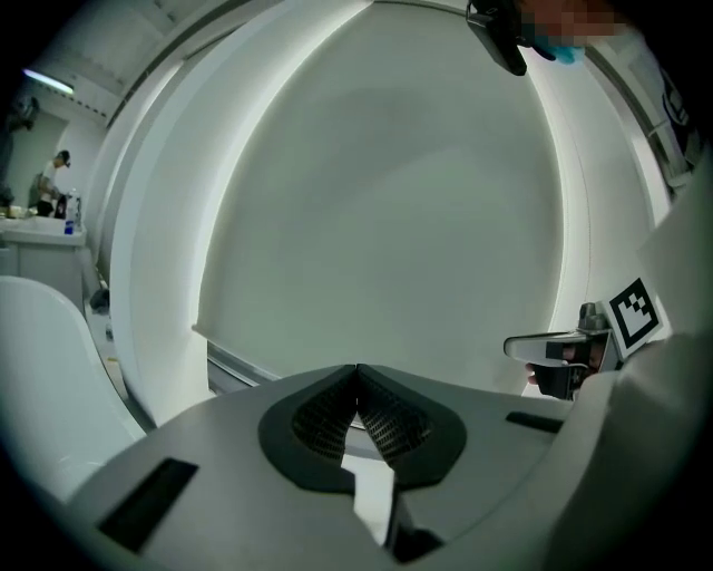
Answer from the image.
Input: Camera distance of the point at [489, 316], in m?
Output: About 0.269 m from the camera.
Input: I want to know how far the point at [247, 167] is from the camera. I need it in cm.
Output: Approximately 29.6 cm.
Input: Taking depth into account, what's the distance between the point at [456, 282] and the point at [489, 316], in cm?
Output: I get 9.9 cm.
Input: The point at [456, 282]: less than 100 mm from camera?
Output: nope
